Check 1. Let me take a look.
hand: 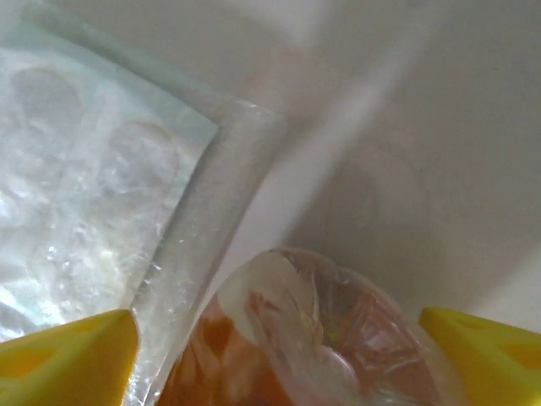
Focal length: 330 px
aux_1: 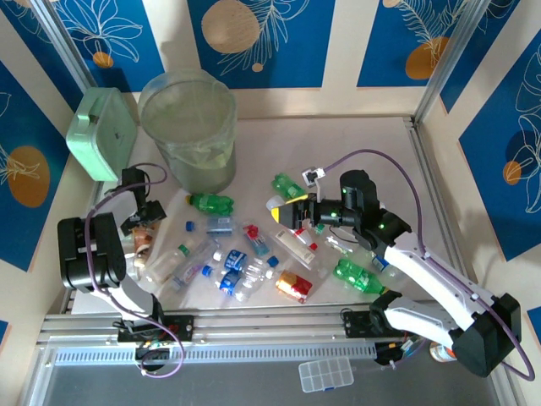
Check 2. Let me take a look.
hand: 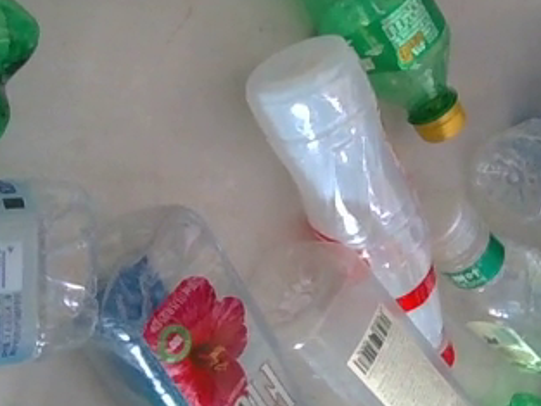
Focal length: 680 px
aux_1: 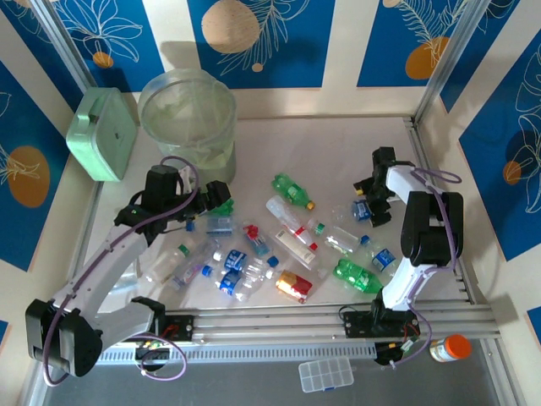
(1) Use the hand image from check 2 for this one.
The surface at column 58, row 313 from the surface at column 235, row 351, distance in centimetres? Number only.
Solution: 7.2
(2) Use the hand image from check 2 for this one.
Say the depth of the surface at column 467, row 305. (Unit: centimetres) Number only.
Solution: 41.7
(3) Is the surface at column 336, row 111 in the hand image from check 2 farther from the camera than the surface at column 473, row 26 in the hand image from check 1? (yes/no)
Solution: yes
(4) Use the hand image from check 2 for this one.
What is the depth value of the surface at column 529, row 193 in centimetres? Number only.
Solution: 44.0
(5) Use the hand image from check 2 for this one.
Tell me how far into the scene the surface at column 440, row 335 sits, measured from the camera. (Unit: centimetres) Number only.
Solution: 38.5
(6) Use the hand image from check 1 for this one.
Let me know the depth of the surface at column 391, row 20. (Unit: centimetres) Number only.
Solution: 9.0
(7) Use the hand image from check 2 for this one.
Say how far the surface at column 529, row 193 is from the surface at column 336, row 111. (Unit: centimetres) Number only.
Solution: 20.6
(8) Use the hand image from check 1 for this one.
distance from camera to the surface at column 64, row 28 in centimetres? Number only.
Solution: 9.6
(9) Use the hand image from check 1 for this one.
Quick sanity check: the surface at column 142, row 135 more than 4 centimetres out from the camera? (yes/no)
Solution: yes
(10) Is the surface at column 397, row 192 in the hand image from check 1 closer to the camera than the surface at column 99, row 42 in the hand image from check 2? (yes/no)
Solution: yes
